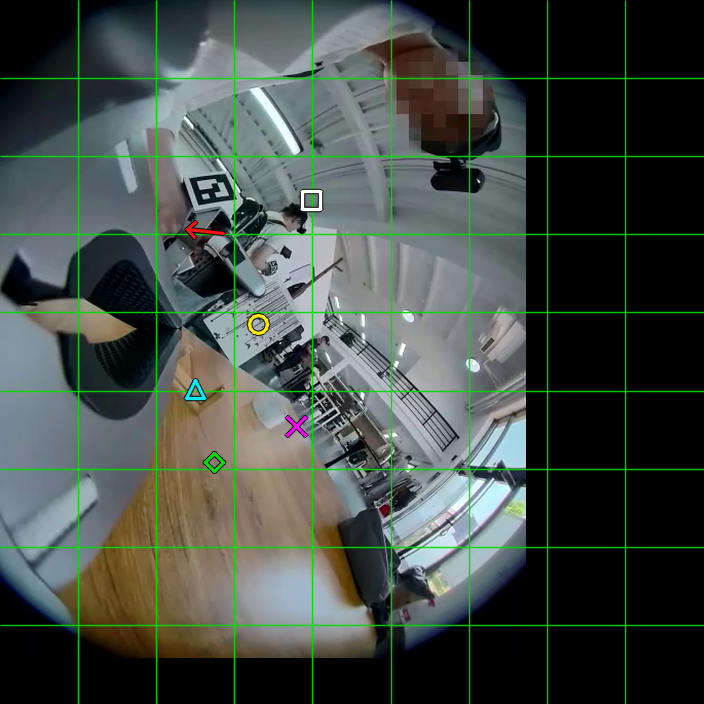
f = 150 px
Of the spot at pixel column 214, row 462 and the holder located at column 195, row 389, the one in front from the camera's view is the spot at pixel column 214, row 462.
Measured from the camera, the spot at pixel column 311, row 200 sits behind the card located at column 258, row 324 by 78.6 inches.
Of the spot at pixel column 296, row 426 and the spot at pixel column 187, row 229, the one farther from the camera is the spot at pixel column 296, row 426.
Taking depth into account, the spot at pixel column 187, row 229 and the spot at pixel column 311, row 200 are 124.5 inches apart.
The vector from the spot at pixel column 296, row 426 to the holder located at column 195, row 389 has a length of 23.7 inches.
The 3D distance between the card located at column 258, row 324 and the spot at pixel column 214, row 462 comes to 8.7 inches.
